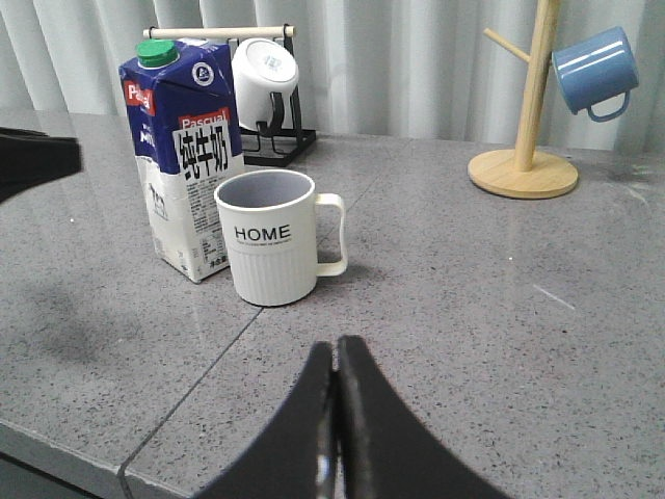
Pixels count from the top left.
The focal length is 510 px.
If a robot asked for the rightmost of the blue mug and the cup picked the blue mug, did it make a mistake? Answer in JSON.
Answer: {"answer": "no"}
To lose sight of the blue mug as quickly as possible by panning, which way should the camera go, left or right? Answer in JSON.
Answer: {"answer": "left"}
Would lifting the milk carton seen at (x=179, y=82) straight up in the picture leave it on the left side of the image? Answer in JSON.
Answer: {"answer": "yes"}
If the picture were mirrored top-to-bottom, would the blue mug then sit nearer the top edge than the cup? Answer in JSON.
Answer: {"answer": "no"}
